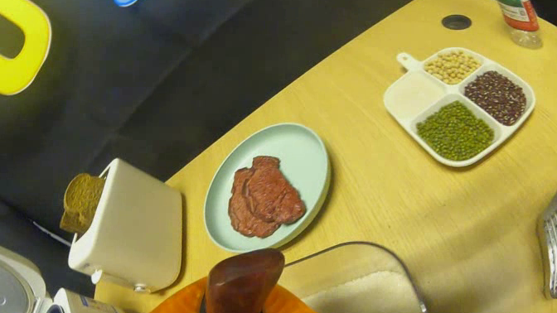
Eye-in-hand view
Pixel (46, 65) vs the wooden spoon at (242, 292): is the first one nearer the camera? No
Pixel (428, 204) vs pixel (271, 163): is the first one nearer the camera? Yes
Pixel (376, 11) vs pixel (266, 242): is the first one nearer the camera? No
